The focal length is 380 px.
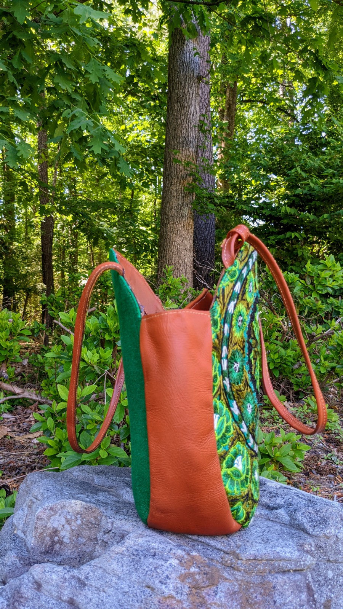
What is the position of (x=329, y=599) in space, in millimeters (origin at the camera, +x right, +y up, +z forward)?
(456, -852, 1090)

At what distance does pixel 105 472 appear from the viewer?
5.45 feet

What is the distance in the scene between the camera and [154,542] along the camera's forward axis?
3.68 ft

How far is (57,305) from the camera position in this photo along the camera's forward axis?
13.5 ft

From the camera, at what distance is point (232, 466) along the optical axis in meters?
1.14

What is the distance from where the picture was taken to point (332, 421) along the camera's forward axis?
2.81m

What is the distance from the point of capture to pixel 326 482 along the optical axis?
2.29 m

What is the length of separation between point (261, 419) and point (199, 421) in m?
2.16

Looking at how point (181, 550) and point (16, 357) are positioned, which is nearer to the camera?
point (181, 550)

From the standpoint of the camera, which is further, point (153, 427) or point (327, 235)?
point (327, 235)

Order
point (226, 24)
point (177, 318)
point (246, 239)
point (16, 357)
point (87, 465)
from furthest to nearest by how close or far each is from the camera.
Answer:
point (226, 24) > point (16, 357) > point (87, 465) > point (246, 239) > point (177, 318)

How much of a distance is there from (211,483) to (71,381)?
514 mm

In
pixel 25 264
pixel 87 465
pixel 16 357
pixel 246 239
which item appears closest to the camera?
pixel 246 239

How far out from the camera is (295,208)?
5953 millimetres

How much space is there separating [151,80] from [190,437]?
5.40 m

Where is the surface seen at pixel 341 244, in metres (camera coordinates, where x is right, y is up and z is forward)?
(2.60, 0.92, 5.78)

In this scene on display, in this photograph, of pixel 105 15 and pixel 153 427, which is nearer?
pixel 153 427

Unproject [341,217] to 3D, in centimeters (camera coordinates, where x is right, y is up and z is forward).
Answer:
(248, 126, 551)

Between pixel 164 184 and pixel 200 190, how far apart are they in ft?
1.68

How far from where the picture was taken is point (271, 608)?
39.6 inches

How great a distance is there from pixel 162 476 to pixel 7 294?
12.1m

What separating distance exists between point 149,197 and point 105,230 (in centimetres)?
895

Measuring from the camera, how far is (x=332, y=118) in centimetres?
591
